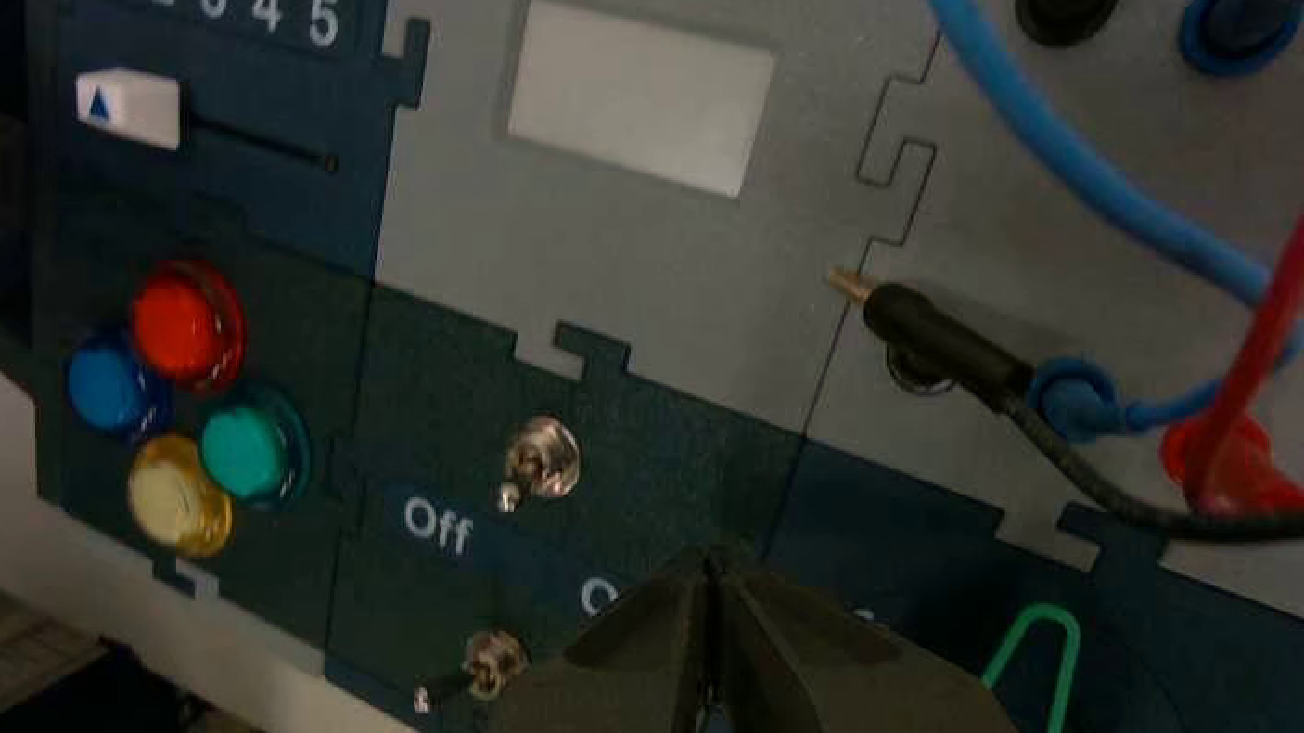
**Question:** I'm wondering how far the red button @ column 188, row 321 is from the top switch @ column 127, row 99.
**Answer:** ~4.9 centimetres

**Question:** The top switch @ column 127, row 99 is how far from the camera?
**Answer:** ~16.8 centimetres

**Question:** How wide is the red button @ column 188, row 321 where the fingers would close on it?
**Answer:** ~2.7 centimetres

